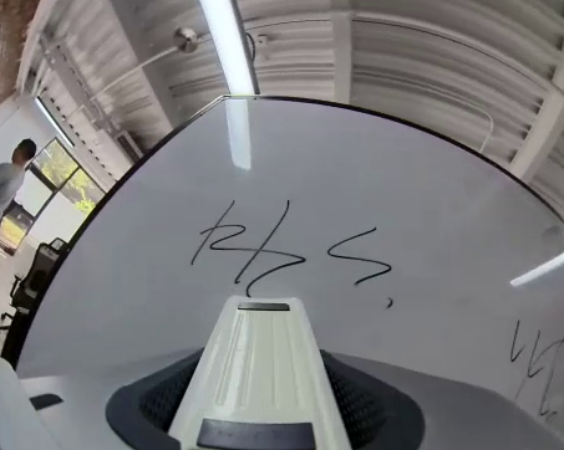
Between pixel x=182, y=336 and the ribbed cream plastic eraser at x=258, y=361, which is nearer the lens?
ribbed cream plastic eraser at x=258, y=361

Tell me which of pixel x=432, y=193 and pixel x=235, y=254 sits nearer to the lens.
pixel x=235, y=254

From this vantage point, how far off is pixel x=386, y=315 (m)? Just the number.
0.119

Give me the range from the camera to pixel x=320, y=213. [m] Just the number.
0.175

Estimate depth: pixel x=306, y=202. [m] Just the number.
0.184

